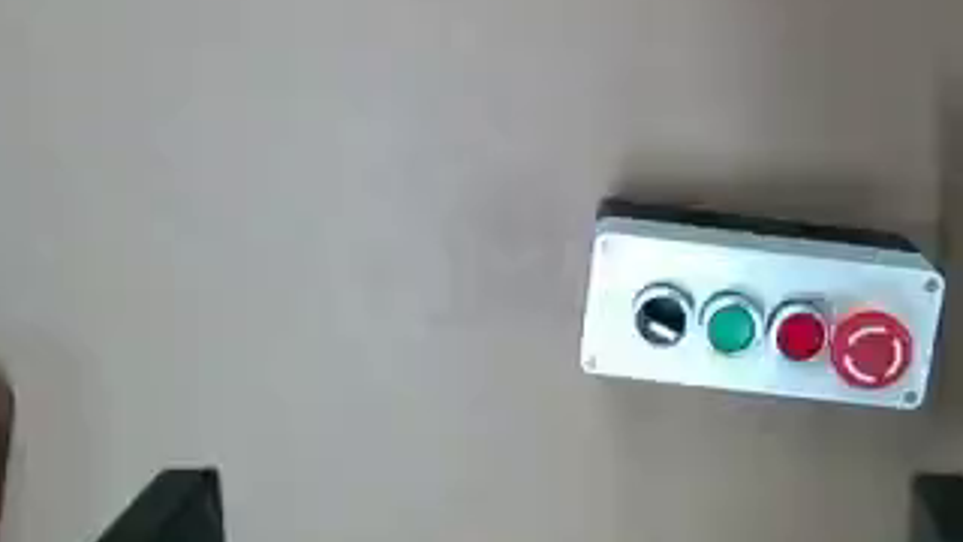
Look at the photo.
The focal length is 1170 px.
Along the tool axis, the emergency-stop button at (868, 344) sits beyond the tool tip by 38.3 cm.
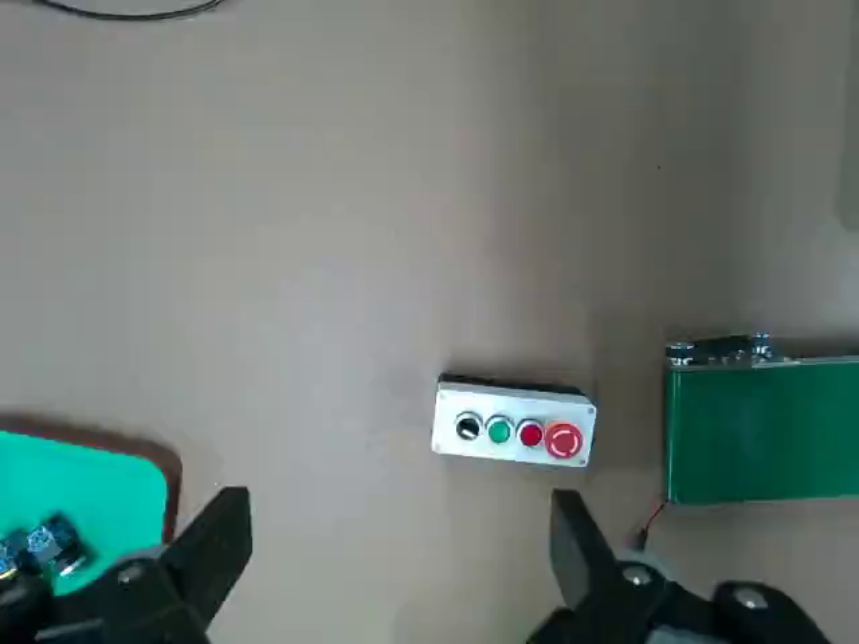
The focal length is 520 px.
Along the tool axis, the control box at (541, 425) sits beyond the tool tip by 38.2 cm.
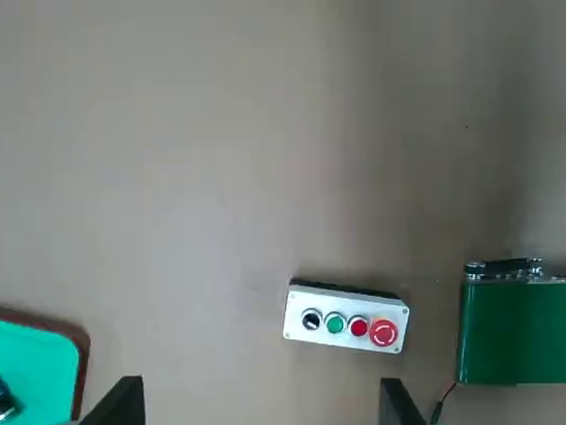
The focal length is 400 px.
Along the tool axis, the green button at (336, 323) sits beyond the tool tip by 38.9 cm.
